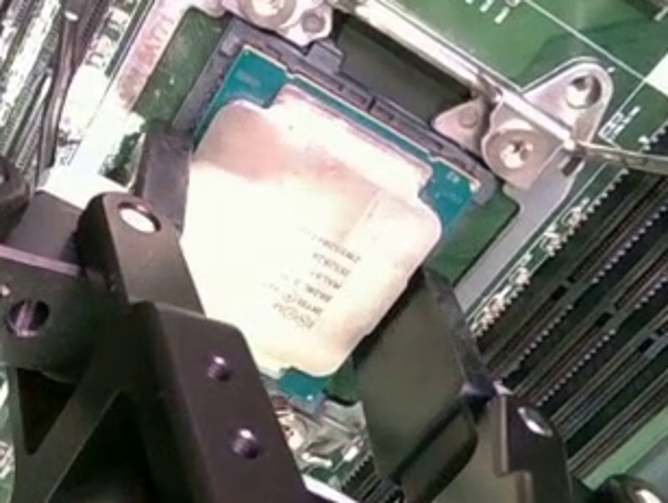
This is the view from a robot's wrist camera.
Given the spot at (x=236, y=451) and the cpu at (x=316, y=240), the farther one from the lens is the cpu at (x=316, y=240).
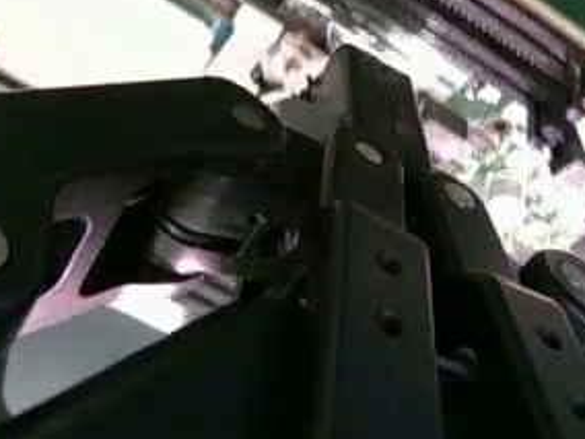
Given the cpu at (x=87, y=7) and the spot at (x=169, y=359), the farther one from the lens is the cpu at (x=87, y=7).
